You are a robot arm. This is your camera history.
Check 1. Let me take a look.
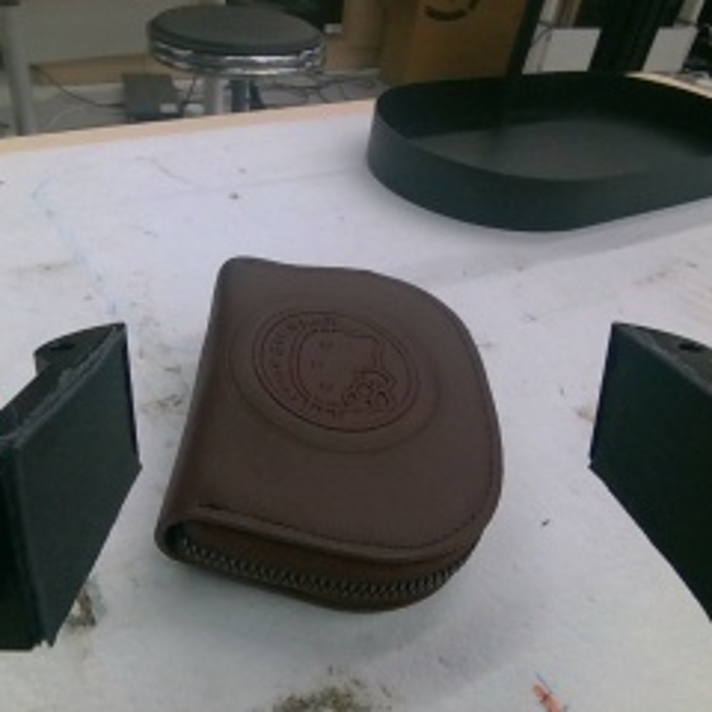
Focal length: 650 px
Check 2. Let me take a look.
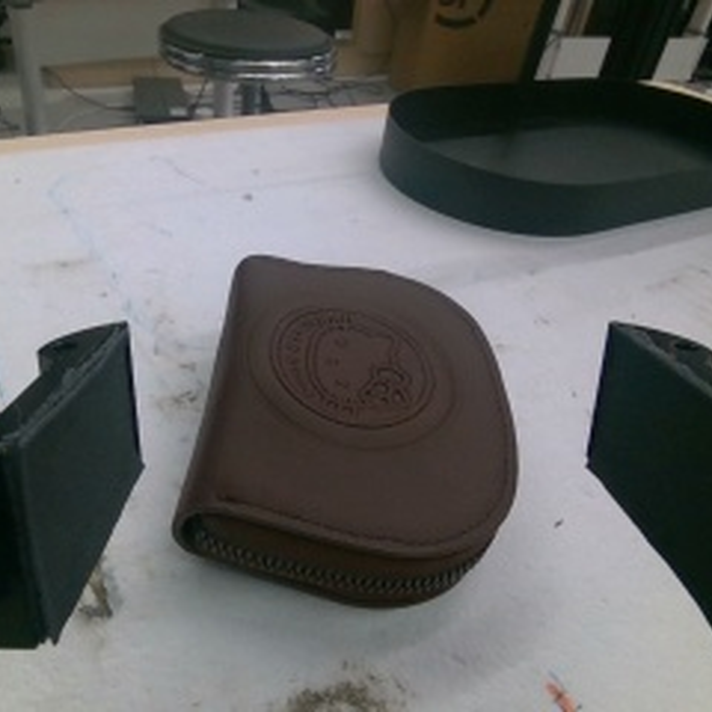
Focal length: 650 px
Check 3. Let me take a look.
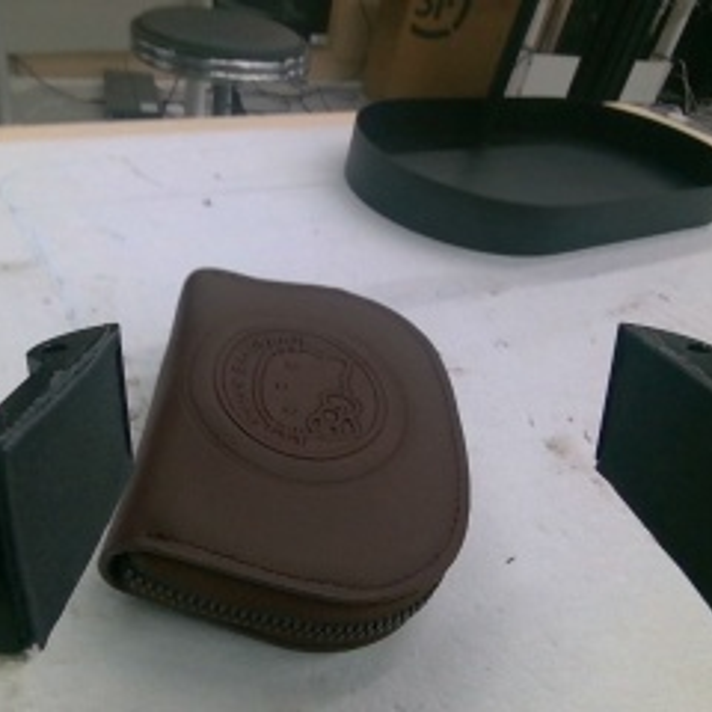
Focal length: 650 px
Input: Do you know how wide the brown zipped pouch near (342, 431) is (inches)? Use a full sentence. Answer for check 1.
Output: Edge to edge, the brown zipped pouch near (342, 431) spans 3.2 in.
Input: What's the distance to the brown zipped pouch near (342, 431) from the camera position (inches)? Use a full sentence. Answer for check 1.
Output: The brown zipped pouch near (342, 431) is at a depth of 6.6 in.
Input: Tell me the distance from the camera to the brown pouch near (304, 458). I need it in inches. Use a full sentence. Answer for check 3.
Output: The range from the camera to the brown pouch near (304, 458) is 6.3 in.
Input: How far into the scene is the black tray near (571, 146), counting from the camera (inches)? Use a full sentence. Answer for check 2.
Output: The camera depth at the black tray near (571, 146) is 18.3 in.
